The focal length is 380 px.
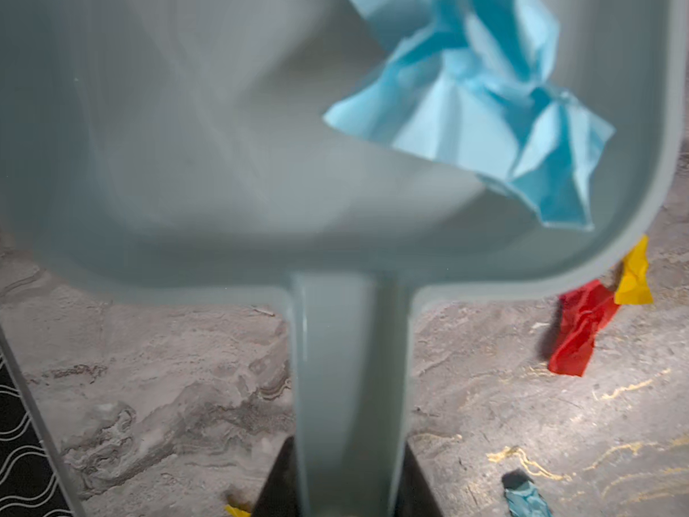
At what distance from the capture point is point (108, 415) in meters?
0.44

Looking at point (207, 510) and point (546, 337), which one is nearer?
point (546, 337)

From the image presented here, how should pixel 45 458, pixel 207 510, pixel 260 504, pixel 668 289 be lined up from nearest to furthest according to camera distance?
pixel 260 504
pixel 668 289
pixel 207 510
pixel 45 458

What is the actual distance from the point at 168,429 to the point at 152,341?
0.09 metres

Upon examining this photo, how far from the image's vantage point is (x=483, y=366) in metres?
0.37

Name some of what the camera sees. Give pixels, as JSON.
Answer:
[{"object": "pale blue plastic dustpan", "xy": [168, 129]}]

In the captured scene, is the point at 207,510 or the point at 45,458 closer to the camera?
the point at 207,510

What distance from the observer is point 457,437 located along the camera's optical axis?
1.229ft

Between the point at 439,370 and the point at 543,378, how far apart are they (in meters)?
0.10

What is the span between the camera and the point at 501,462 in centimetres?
36.7

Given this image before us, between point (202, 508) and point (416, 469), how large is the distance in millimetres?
439

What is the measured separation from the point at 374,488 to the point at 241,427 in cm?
38.2

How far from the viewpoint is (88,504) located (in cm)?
44.3

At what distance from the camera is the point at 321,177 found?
2.95 inches

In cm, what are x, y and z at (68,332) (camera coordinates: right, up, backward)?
(-32.1, -8.0, -45.3)

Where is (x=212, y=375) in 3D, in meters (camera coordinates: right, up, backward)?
(-0.143, -0.117, -0.421)

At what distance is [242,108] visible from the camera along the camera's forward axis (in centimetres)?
7.5

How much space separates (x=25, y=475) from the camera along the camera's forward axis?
0.48 meters
